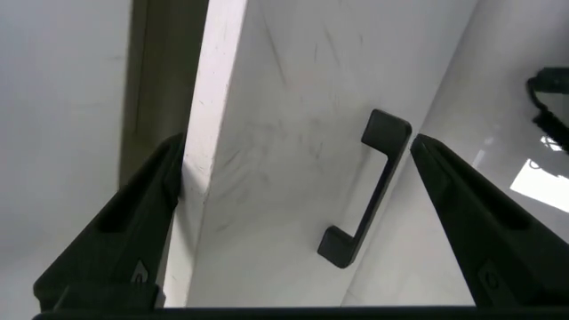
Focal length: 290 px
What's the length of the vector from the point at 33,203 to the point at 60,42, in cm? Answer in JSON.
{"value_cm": 7.4}

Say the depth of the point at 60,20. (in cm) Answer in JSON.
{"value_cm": 11.3}

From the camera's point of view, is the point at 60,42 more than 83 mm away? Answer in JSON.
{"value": true}

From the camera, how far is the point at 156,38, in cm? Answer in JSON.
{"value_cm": 13.8}

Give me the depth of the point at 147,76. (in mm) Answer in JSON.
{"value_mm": 143}

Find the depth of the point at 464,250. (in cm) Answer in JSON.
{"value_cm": 9.6}

